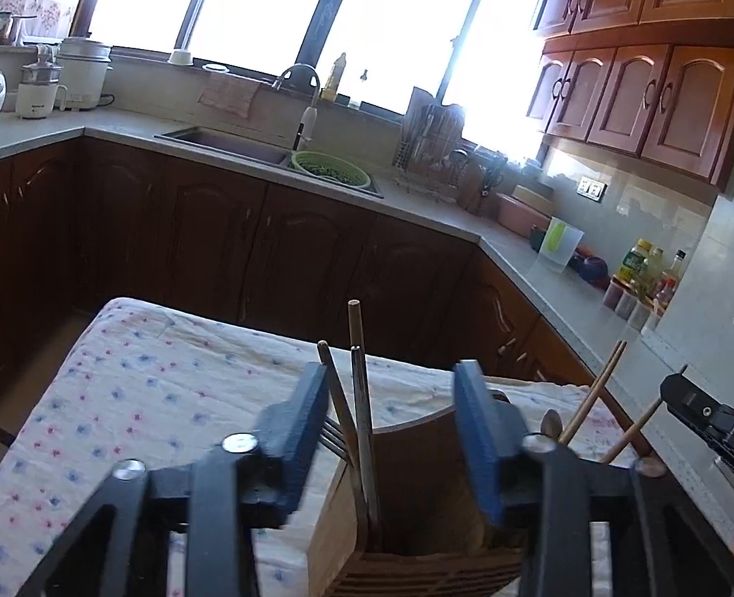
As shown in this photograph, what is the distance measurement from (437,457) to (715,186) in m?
0.990

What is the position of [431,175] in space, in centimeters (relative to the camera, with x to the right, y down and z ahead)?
(26.5, -50.9, 153.9)

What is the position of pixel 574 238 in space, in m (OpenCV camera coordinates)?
(0.696, -0.193, 1.164)

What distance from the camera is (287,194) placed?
1.165 meters

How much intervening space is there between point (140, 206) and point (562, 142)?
1.961 m

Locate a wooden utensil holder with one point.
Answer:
(406, 540)

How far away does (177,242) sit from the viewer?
119.3 cm

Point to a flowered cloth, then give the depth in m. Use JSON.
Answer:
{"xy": [155, 402], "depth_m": 0.336}

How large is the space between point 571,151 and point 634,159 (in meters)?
0.754

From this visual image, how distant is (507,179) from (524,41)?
2.578ft

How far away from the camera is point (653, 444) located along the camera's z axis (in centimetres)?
47.2

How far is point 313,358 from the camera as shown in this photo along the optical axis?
0.486 meters

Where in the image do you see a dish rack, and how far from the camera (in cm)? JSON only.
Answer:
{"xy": [432, 150], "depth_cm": 147.0}

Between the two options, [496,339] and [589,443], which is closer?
[589,443]

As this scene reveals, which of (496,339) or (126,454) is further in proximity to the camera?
(496,339)

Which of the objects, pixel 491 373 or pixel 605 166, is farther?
pixel 605 166

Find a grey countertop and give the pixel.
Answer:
(532, 263)

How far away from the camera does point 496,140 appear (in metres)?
1.830

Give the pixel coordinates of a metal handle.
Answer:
[359, 408]

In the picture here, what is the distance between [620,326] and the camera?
35.57 inches

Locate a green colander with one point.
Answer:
(331, 169)

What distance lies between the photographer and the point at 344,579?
177mm

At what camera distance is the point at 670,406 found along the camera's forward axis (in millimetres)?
166
